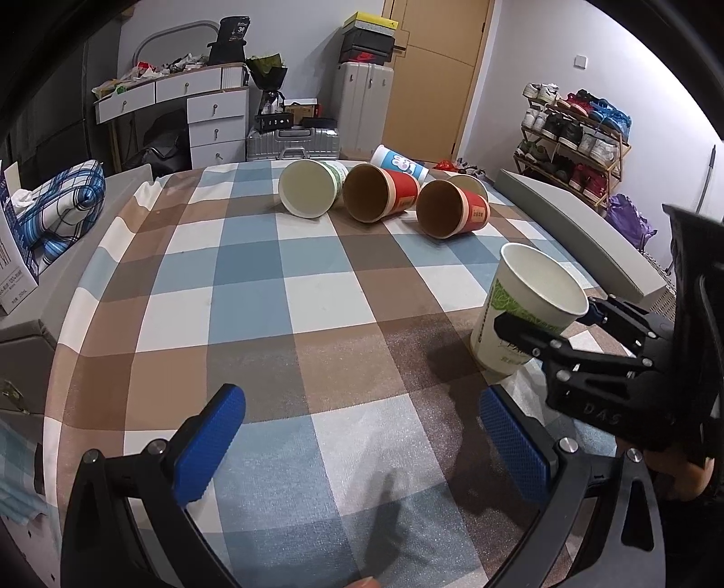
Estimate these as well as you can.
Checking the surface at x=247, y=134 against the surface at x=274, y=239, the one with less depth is the surface at x=274, y=239.
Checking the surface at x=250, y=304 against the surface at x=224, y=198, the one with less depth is the surface at x=250, y=304.
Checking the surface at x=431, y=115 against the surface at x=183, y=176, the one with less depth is the surface at x=183, y=176.
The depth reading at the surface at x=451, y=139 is 1973 millimeters.
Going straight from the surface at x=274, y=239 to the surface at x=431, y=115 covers 2195 millimeters.
